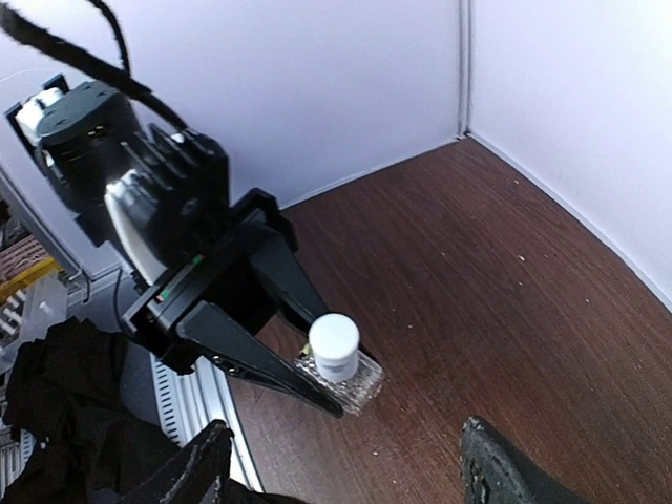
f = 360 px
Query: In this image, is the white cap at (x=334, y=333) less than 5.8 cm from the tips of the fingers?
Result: Yes
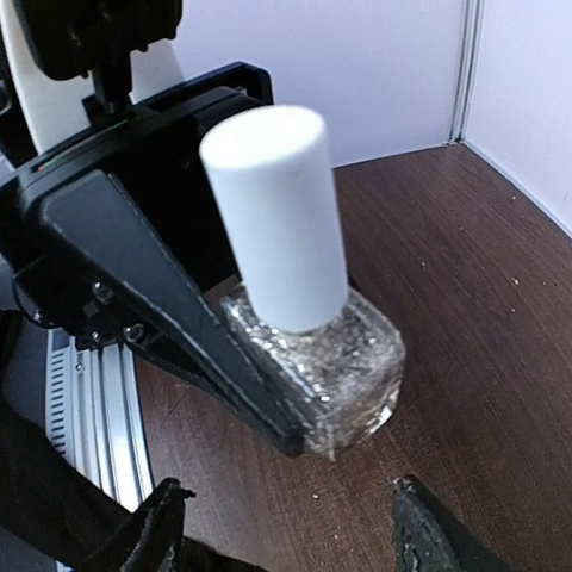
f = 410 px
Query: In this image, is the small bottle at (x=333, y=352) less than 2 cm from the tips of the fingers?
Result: No
